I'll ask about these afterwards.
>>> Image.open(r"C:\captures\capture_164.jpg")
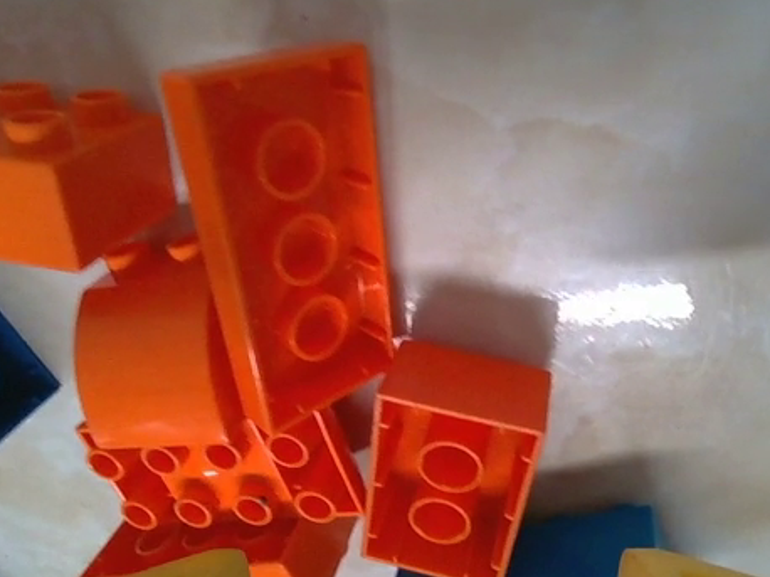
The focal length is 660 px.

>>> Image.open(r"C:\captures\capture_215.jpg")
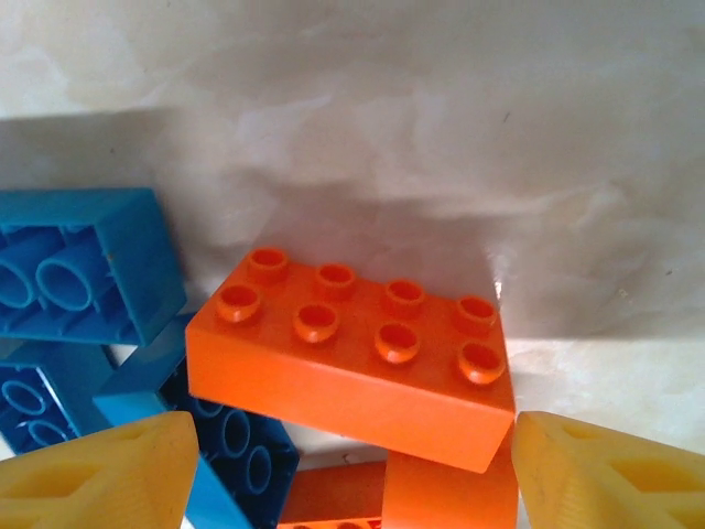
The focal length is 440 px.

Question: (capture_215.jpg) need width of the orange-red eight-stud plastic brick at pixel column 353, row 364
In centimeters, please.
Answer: 3.5

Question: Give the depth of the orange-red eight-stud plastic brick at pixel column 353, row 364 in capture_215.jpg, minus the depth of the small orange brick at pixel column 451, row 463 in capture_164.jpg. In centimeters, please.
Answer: -5.1

